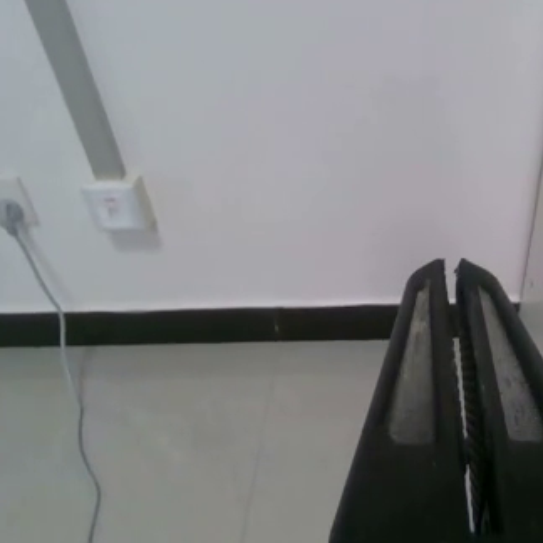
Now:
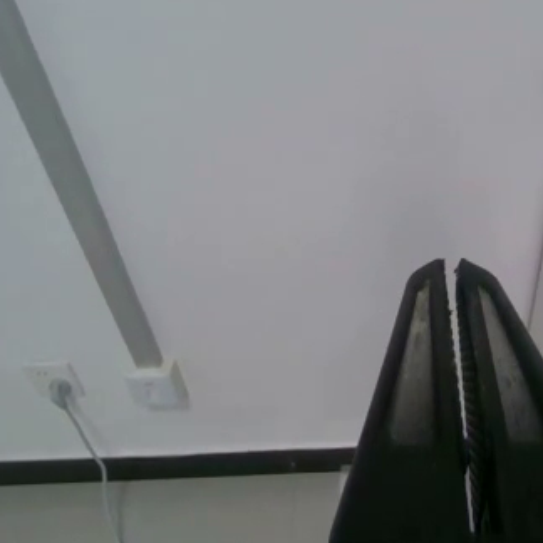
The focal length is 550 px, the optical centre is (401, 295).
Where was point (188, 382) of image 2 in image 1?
[157, 207]
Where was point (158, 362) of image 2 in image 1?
[120, 174]
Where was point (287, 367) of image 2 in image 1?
[269, 187]
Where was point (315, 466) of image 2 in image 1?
[302, 333]
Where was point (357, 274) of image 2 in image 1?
[348, 49]
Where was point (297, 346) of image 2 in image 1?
[280, 155]
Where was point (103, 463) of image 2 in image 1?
[63, 317]
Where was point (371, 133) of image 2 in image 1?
out of view
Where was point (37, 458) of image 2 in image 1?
out of view
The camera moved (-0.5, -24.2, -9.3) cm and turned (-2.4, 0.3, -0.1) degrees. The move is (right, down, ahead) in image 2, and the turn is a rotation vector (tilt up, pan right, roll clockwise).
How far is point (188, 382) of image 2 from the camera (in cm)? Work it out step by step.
In image 1: (157, 207)
Lens distortion: small
Corrected for the turn = (157, 207) rotated by (2.4, -0.3, 0.1) degrees = (152, 183)
Shift in y = 183 - 382 = -199 px
Pixels from centre = 183 - 295 = -112 px
Depth = (focal length × move down - pixels from centre × move ahead) / shift = (550 × (-24.2) - (-112) × (-9.3)) / (-199) = (-13310 - 1041.6) / (-199) = -14351.6 / (-199) = 72.1 cm
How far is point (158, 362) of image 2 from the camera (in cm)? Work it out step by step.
In image 1: (120, 174)
Lens distortion: small
Corrected for the turn = (120, 174) rotated by (2.4, -0.3, 0.1) degrees = (114, 149)
Shift in y = 149 - 362 = -213 px
Pixels from centre = 149 - 295 = -146 px
Depth = (focal length × move down - pixels from centre × move ahead) / shift = (550 × (-24.2) - (-146) × (-9.3)) / (-213) = (-13310 - 1357.8) / (-213) = -14667.8 / (-213) = 68.9 cm
